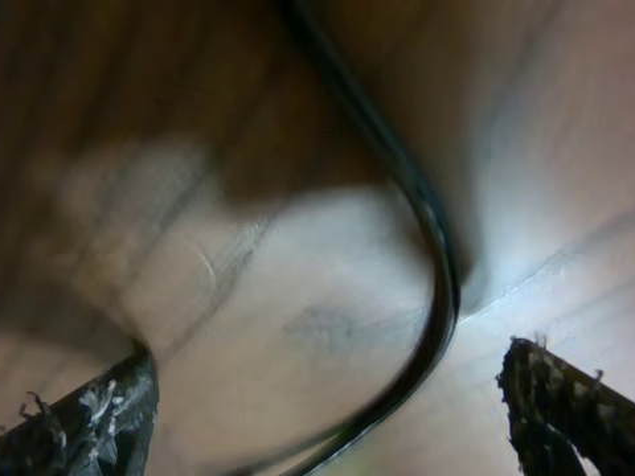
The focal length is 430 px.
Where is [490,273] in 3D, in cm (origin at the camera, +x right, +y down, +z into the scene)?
(3.9, 0.8, 9.7)

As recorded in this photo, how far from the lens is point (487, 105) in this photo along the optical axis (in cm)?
7.3

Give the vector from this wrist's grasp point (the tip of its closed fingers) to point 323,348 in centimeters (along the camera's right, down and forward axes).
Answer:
(0.2, -0.7, 1.0)

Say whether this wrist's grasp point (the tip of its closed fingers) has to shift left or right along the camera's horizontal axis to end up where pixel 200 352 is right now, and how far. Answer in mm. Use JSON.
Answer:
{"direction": "left", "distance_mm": 27}

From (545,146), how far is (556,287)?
0.135 ft

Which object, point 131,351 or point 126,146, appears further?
point 131,351

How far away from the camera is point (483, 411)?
13.6cm

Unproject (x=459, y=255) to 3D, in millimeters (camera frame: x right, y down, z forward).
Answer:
(31, 4, 93)

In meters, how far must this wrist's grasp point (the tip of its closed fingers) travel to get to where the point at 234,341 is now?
0.022

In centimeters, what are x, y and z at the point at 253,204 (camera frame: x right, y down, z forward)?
(-1.2, -0.6, 7.7)

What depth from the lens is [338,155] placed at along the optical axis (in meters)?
0.074

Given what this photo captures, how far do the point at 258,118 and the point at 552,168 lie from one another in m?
0.057

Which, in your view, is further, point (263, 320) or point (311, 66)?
point (263, 320)

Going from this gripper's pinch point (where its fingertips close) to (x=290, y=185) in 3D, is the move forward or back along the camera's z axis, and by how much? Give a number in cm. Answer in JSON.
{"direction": "back", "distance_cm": 1.9}

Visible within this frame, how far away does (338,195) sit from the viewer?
0.079 metres

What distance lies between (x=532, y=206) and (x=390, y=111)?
3.9cm

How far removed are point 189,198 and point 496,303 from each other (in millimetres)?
76

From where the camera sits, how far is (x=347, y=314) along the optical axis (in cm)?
9.8

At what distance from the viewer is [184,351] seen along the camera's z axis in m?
0.098

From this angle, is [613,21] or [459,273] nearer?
[613,21]

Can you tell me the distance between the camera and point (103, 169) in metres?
0.069

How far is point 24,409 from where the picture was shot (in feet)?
0.334

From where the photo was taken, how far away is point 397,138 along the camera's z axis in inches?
2.91

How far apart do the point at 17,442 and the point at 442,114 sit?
0.081m

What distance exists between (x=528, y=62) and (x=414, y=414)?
102 millimetres
